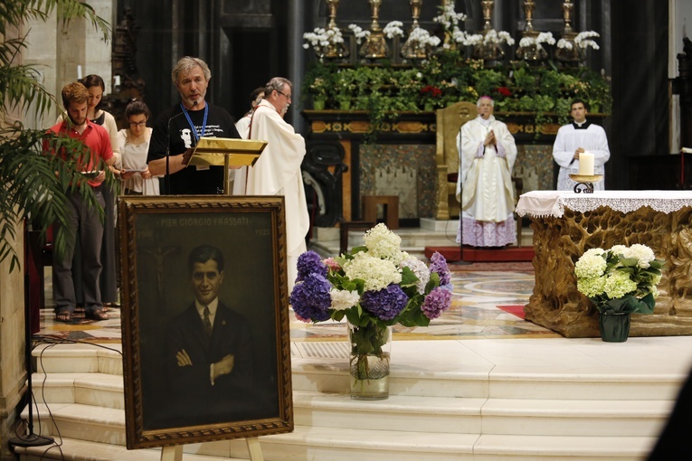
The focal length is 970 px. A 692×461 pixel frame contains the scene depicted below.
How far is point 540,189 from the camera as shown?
14320 millimetres

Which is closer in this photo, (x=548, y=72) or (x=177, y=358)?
(x=177, y=358)

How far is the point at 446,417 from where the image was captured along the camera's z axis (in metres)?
4.99

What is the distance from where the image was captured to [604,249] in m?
6.53

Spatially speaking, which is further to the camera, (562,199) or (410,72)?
(410,72)

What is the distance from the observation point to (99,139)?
6812 mm

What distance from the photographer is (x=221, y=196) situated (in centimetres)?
400

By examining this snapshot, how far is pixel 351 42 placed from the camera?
54.8 feet

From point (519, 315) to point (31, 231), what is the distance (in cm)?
367

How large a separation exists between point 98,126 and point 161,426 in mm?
3529

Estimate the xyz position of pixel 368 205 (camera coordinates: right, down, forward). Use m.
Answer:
(0.30, -0.33, 13.04)

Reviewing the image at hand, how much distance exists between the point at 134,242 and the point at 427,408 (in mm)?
1892

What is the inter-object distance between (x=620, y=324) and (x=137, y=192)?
4.16m

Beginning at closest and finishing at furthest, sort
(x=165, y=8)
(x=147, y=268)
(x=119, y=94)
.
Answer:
(x=147, y=268) → (x=119, y=94) → (x=165, y=8)

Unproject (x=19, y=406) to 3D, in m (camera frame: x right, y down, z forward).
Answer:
(-1.83, 0.98, 5.44)

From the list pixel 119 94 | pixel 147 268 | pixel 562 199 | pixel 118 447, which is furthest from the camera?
pixel 119 94

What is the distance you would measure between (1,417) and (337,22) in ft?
43.2

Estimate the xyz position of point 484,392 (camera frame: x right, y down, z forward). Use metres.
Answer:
(0.74, 0.87, 5.18)

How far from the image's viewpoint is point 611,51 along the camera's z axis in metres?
17.0

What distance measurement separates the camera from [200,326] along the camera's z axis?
156 inches

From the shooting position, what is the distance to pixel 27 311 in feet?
16.6

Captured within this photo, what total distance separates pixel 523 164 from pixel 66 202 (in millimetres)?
10862

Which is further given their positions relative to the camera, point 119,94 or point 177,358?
point 119,94
